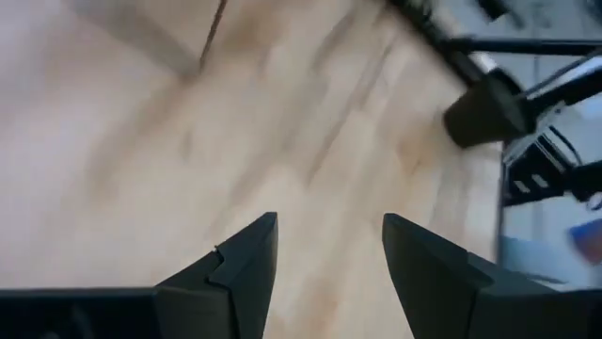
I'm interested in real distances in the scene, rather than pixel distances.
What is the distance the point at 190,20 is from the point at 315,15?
0.196 meters

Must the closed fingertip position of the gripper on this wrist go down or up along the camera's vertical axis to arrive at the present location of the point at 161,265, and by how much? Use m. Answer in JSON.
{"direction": "down", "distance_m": 0.055}

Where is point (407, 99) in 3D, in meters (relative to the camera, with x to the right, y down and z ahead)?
(0.170, -0.120, 0.498)

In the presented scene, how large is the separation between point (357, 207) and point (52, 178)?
0.292 meters

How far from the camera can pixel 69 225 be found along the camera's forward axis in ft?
0.736

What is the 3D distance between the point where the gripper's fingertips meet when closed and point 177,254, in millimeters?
190

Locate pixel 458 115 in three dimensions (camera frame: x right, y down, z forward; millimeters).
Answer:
(257, -95, 504)

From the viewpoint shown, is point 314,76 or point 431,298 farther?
point 314,76

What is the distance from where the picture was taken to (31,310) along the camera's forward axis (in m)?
0.036

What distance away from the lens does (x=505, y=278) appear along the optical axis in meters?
0.062

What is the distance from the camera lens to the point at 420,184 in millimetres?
437

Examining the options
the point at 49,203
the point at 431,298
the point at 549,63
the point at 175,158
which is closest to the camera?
the point at 431,298

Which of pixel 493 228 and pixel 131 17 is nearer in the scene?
pixel 131 17

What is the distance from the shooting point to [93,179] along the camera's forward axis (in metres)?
0.242

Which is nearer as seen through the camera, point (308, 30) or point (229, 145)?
point (229, 145)

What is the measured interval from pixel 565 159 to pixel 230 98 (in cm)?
80.8

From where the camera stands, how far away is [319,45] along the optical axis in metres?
0.437

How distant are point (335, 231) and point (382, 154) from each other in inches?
5.56

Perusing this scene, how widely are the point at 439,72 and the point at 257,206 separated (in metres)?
0.474

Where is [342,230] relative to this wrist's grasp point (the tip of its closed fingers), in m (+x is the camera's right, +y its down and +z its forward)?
(0.034, 0.045, 0.232)

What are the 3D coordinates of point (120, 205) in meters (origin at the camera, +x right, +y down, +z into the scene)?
(-0.148, 0.027, 0.245)

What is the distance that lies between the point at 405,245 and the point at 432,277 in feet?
0.048

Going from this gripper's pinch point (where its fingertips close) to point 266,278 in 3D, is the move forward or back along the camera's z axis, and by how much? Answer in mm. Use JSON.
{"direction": "back", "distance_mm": 22}

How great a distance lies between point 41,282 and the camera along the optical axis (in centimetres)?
20.6

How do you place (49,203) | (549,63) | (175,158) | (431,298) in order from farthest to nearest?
(549,63), (175,158), (49,203), (431,298)

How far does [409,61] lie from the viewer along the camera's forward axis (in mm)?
543

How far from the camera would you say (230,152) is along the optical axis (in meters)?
0.310
